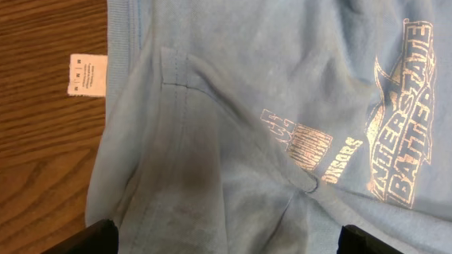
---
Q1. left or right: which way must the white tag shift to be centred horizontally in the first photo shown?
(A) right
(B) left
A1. (A) right

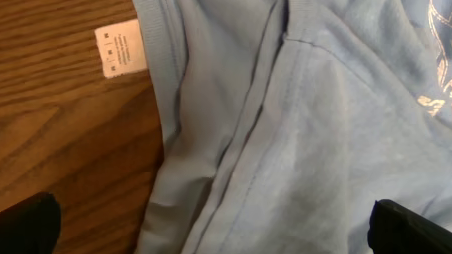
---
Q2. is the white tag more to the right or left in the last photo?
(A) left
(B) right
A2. (A) left

